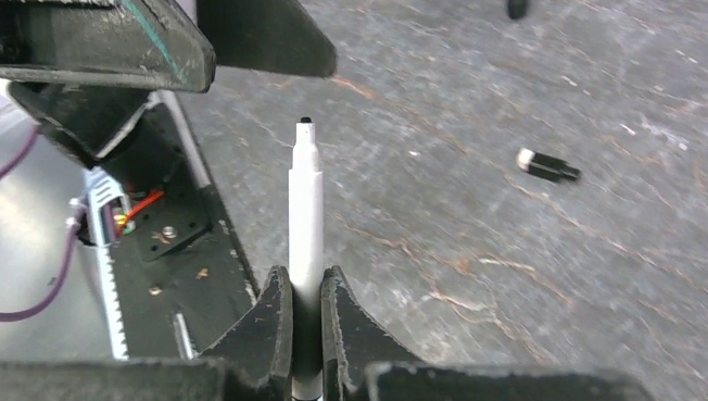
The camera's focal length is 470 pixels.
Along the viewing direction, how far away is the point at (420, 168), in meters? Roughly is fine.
0.38 meters.
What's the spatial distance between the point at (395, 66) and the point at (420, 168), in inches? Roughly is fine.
5 inches.
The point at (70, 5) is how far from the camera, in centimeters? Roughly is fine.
14 centimeters.
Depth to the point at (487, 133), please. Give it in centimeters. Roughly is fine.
38 centimeters.
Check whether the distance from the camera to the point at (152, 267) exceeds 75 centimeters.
No.
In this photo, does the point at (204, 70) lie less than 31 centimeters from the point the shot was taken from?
Yes.
